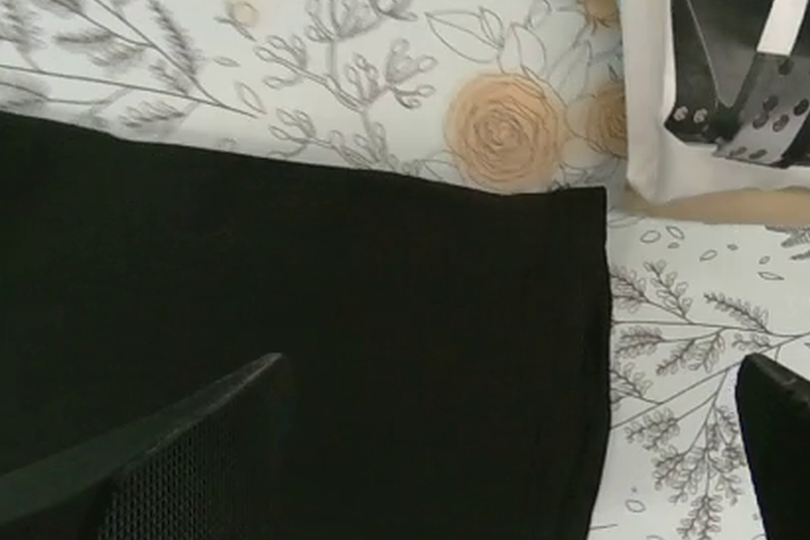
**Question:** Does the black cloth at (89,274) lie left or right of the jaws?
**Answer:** Confirmed: left.

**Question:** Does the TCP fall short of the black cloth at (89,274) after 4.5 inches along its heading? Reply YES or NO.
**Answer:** NO

